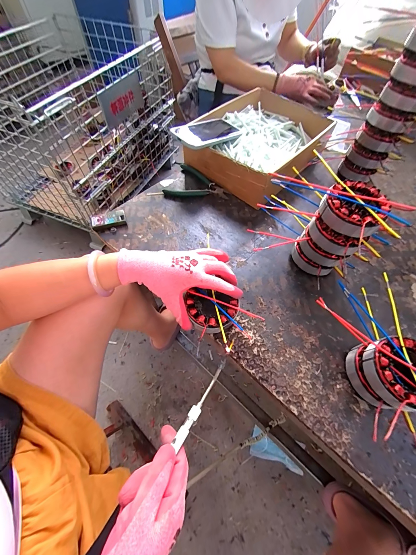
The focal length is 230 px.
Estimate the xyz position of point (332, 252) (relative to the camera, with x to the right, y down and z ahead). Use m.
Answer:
(0.197, -0.040, 0.364)

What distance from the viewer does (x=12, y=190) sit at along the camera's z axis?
1.101 metres

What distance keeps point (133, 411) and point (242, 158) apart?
0.848 m

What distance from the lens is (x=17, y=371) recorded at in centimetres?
34.4

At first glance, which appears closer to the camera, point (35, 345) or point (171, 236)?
point (35, 345)

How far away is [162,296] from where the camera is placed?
0.337 metres

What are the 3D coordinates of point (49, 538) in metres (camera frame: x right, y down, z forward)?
(-0.178, 0.293, 0.258)

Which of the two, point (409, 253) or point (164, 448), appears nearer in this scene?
point (164, 448)

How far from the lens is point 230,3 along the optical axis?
683 millimetres

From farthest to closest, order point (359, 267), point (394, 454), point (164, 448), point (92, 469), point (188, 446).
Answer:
1. point (188, 446)
2. point (359, 267)
3. point (92, 469)
4. point (394, 454)
5. point (164, 448)

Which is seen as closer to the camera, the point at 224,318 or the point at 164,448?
the point at 164,448

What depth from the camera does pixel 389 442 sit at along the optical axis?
0.308 metres

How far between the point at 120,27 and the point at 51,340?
138.9cm

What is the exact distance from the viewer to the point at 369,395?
0.318 m

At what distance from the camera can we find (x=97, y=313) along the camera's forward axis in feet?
1.222

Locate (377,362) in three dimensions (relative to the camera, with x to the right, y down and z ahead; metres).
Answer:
(0.214, 0.108, 0.291)

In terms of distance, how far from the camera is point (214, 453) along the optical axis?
2.441 ft

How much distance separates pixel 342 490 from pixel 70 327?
0.718 m

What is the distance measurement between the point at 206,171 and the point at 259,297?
34.0cm

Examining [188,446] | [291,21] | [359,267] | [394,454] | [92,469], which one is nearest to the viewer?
[394,454]

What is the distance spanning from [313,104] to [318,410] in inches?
34.97

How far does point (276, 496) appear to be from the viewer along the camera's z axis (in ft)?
2.265

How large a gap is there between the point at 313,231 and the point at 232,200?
0.221 metres
